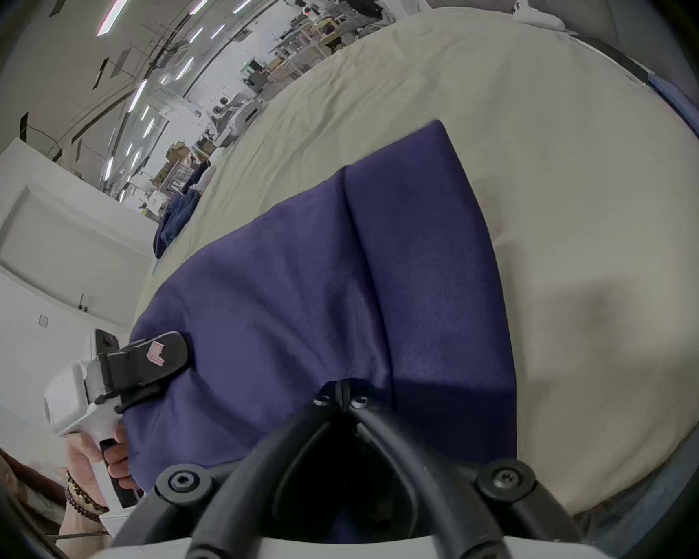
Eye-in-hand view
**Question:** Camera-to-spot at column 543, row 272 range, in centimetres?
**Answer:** 8

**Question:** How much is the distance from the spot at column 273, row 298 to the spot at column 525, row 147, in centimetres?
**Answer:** 19

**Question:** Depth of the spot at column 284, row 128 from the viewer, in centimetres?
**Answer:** 36

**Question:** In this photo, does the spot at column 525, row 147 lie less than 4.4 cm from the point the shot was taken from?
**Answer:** No

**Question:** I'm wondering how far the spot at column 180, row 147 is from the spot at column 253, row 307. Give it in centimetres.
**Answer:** 579

